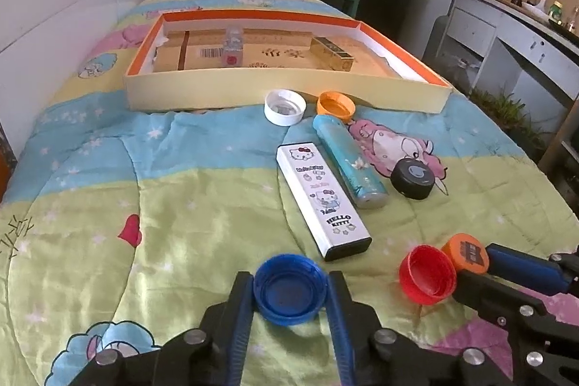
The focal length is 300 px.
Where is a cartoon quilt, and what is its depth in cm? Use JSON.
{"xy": [197, 204], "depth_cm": 15.2}
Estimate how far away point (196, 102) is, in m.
0.208
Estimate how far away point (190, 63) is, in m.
0.264
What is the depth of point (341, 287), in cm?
10.7
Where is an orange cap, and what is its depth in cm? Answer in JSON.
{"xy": [334, 105], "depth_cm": 23.3}
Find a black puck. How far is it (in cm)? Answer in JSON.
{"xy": [413, 178], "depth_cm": 17.8}
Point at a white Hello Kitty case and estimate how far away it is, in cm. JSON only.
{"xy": [321, 198], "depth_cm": 15.6}
